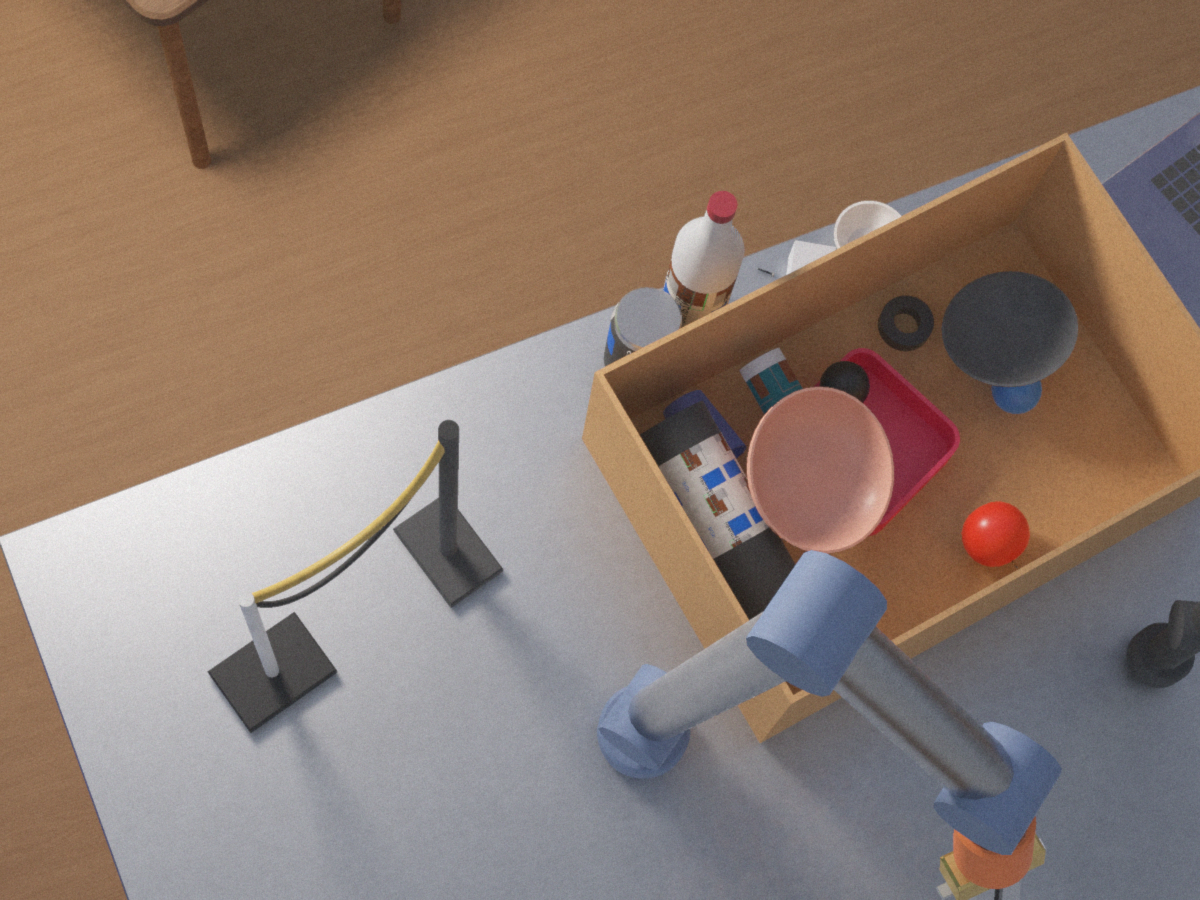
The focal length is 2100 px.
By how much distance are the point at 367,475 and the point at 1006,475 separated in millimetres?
733

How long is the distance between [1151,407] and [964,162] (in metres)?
0.934

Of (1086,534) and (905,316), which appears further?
(905,316)

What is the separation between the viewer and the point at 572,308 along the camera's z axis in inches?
124.07

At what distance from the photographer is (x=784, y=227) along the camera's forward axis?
3217 mm

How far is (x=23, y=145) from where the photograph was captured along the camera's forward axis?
3172 mm

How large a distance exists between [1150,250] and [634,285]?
891mm

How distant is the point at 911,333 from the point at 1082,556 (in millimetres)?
328

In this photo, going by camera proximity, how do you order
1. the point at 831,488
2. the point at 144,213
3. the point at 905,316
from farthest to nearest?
the point at 144,213 → the point at 905,316 → the point at 831,488

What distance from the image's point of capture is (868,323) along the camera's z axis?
8.109 feet

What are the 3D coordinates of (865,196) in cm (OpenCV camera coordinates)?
(40.9, -39.1, 324.3)

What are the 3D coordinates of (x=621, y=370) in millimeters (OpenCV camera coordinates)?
(23, -84, 2218)

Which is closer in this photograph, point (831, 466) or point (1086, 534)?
point (1086, 534)

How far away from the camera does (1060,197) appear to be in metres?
2.392

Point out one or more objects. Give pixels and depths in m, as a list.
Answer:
- ball (847,379): 2.352 m
- bowl (820,470): 2.320 m

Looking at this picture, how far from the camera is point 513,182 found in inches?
126.34

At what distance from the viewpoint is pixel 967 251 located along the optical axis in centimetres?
251.0

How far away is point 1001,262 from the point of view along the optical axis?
98.75 inches
